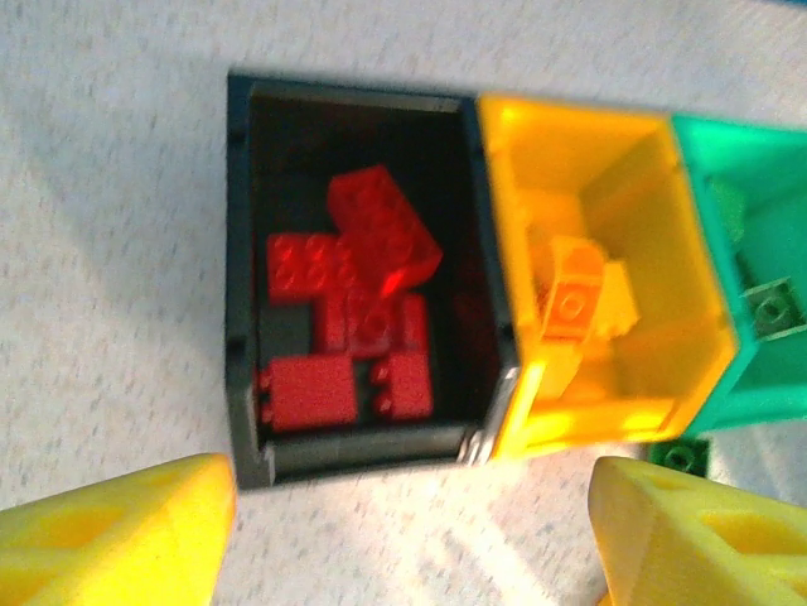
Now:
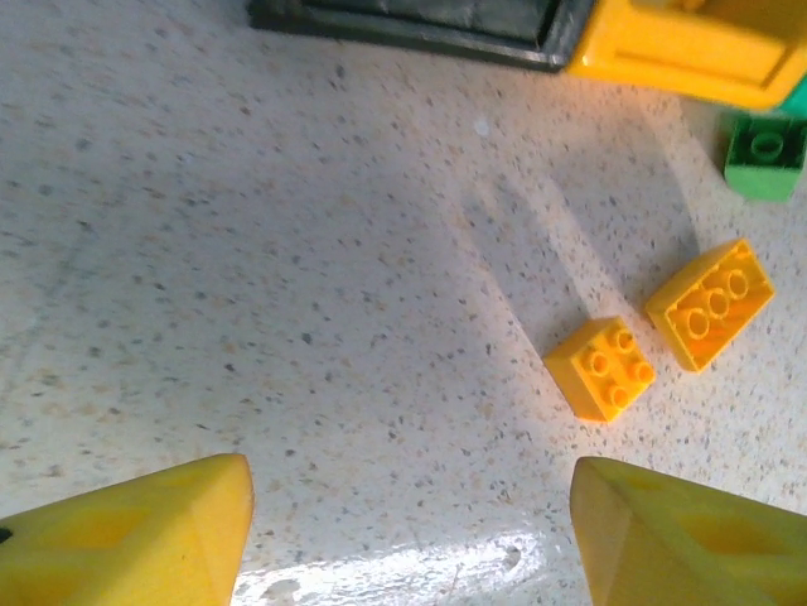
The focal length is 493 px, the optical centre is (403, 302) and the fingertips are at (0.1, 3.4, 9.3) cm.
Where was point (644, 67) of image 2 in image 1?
[553, 444]
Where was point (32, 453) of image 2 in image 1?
out of view
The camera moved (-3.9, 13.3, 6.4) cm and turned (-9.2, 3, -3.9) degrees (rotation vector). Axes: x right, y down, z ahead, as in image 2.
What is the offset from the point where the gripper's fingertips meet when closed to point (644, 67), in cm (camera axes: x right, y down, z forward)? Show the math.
In image 1: (553, 444)
Lens distortion: small
With the camera's turn undone = (553, 444) rotated by (9.2, -3, 3.9) degrees = (514, 369)
Shift in y = 369 - 67 = 302 px
Pixels from centre = 369 - 302 = 67 px
Depth = (focal length × move down - pixels from centre × move ahead) / shift = (493 × 13.3 - 67 × 6.4) / 302 = (6556.9 - 428.8) / 302 = 6128.1 / 302 = 20.3 cm
Right of the camera ≈ 10.1 cm
Down from the camera ≈ -9.8 cm
From the fingertips = (right, down, depth) - fingertips = (10.1, -9.8, 20.3) - (0.1, 3.4, 9.3) = (10.0, -13.2, 11.0) cm
Is that point where the fingertips would close? no
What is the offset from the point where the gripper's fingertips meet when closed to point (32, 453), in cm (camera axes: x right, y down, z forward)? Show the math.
In image 1: out of view, so can't triangulate
Depth ≈ 14.6 cm
Right of the camera ≈ -11.2 cm
Down from the camera ≈ 4.6 cm
From the fingertips = (right, down, depth) - fingertips = (-11.2, 4.6, 14.6) - (0.1, 3.4, 9.3) = (-11.3, 1.2, 5.3) cm
Is that point where the fingertips would close? no
